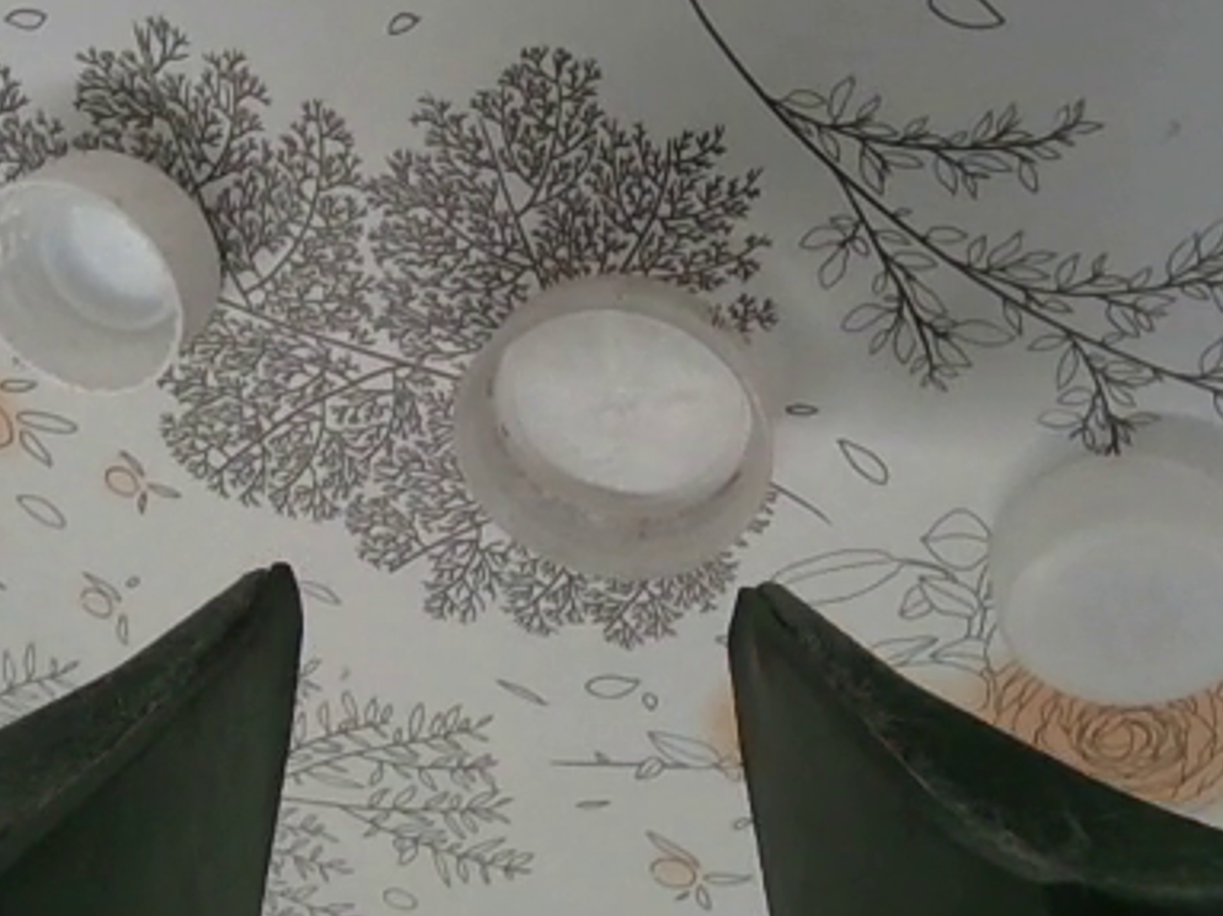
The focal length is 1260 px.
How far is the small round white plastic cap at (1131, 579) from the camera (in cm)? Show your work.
Actual span ≈ 3.3 cm
Edge pixels: (1117, 456), (1146, 703)
Apparent span = √((1146 - 1117)² + (703 - 456)²) = 249 px
Depth = focal length · actual span / apparent span = 1260 · 3.3 / 249 = 16.7 cm
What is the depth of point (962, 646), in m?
0.180
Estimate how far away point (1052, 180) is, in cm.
14.2
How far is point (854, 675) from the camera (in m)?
0.109
